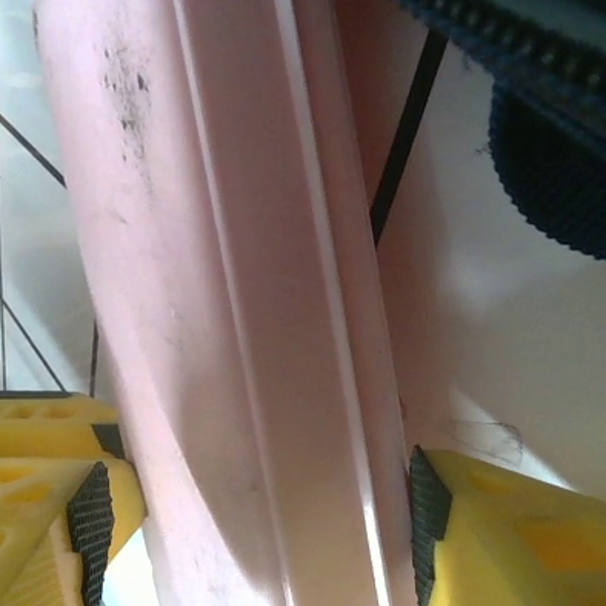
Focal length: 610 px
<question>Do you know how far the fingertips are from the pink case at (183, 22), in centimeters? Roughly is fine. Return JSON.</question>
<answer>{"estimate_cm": 7}</answer>
